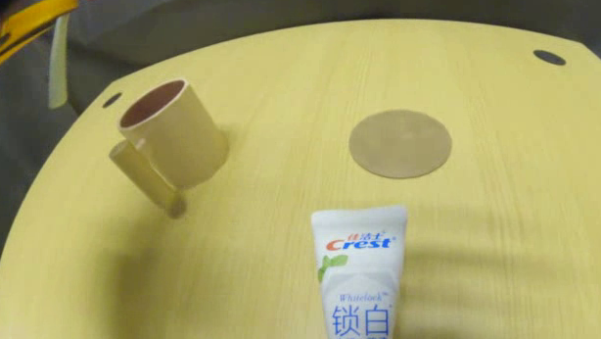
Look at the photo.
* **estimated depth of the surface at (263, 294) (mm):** 216
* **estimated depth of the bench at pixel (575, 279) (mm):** 154
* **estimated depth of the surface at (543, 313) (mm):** 146
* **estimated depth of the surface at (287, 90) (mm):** 417
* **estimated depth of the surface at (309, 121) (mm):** 351
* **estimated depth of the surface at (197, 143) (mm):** 303
